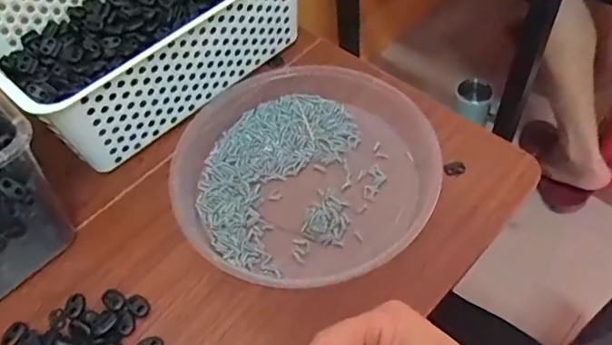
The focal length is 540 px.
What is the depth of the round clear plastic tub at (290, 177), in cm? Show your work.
Endpoints: (169, 175), (442, 175)
Actual span ≈ 25.0 cm
Apparent span = 442 − 169 = 273 px
Depth = focal length × actual span / apparent span = 540 × 25.0 / 273 = 49.5 cm
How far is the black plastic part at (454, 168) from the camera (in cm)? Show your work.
Endpoints: (443, 168), (465, 168)
Actual span ≈ 2.1 cm
Apparent span = 465 − 443 = 22 px
Depth = focal length × actual span / apparent span = 540 × 2.1 / 22 = 51.5 cm
